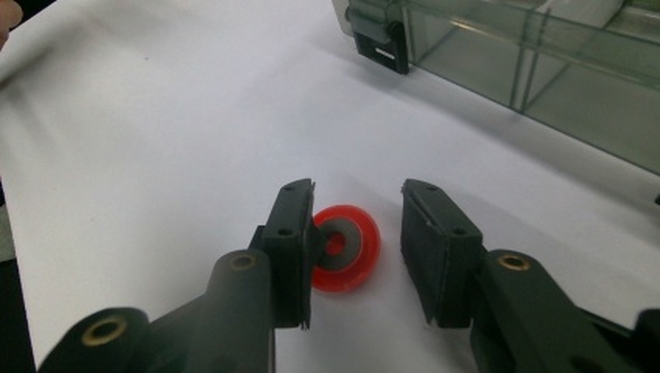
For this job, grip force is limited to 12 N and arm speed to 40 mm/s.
- Estimate depth: the red disc at (347,247). [cm] Leave out the unit.
= 10.7
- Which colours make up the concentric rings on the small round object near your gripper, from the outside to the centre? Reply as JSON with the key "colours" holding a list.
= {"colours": ["red", "grey", "red"]}
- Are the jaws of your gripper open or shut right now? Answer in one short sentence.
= The jaws are open, with a gap between them.
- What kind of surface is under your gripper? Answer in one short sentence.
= It is a plain, flat white surface.
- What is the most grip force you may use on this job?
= 12 N
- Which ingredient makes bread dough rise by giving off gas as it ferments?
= Yeast
- Depth reading at the surface at (586,111)? [cm] Leave out the unit.
= 9.6
- what depth is the surface at (196,260) at
[cm] Leave out the unit.
= 13.1
